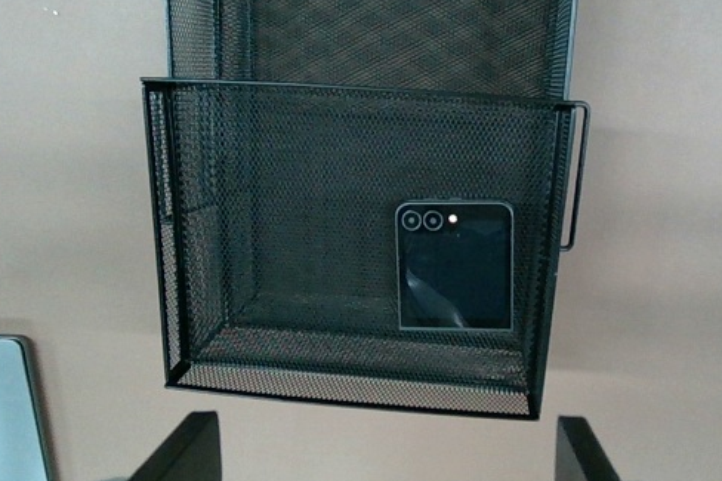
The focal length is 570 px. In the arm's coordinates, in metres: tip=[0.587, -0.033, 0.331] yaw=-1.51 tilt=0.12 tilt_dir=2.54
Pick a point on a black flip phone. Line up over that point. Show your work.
Black flip phone: at (454, 241)
Where the gripper would land: (434, 252)
Error right in the image ~ 0.012 m
Error up in the image ~ 0.007 m
Image right, in the arm's axes = (cos(yaw), sin(yaw)) = (cos(-1.51), sin(-1.51)) = (0.061, -0.998)
Image up, in the arm's axes = (-sin(yaw), cos(yaw)) = (0.998, 0.061)
Move = error right * image right + error up * image up = 0.012 * (0.061, -0.998) + 0.007 * (0.998, 0.061) = (0.008, -0.012) m
Goal = tip + move = (0.587, -0.033) + (0.008, -0.012) = (0.595, -0.045) m
Distance to move = sqrt(0.008**2 + (-0.012)**2) = 0.014 m
Lined up before moving (within 0.02 m)? 0.014 < 0.02, so yes
